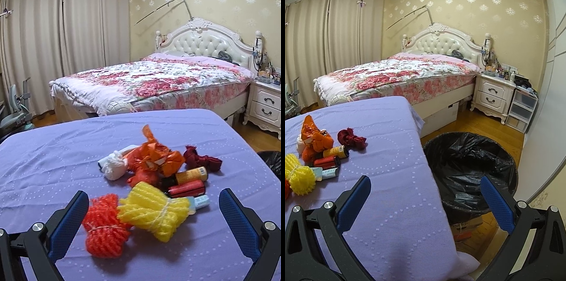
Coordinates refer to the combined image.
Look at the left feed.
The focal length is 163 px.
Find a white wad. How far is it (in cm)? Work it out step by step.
Position in the image: (114, 167)
Edges: (106, 159), (123, 174)
Size in pixels = √((123 - 106)² + (174 - 159)²) = 23 px
Real size ≈ 3.6 cm
Depth = focal length × real size / size in pixels = 163 × 3.6 / 23 = 25.5 cm
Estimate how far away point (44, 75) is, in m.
2.01
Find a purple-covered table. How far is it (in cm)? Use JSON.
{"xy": [32, 165], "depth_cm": 29.4}
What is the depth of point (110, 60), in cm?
270.4
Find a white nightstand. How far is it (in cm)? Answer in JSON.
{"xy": [267, 107], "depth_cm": 141.3}
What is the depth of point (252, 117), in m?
1.62
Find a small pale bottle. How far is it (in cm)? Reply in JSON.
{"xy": [200, 202], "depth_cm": 20.1}
